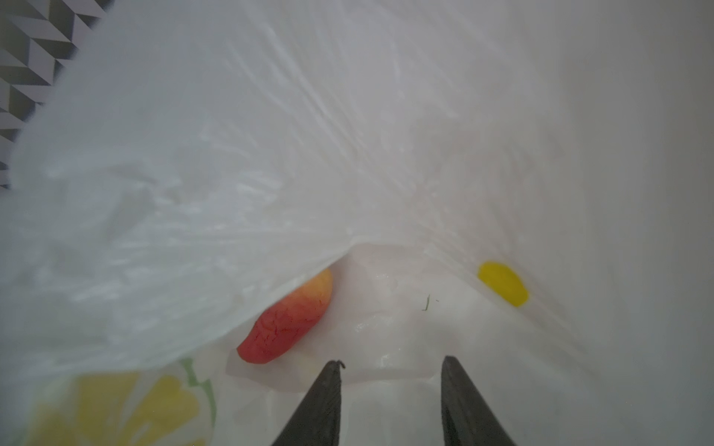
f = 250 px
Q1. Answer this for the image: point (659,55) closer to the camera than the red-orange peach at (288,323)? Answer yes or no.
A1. no

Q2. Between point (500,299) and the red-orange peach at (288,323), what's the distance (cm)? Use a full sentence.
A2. Point (500,299) and the red-orange peach at (288,323) sit about 13.6 cm from each other.

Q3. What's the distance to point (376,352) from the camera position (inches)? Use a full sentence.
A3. The camera is separated from point (376,352) by 6.1 in.

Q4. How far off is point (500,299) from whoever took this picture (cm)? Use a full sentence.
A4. Point (500,299) lies at roughly 15.9 cm from the camera.

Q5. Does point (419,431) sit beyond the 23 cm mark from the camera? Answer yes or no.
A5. no

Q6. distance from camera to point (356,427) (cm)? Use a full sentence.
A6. Looking through the camera, point (356,427) is about 13.8 cm away.

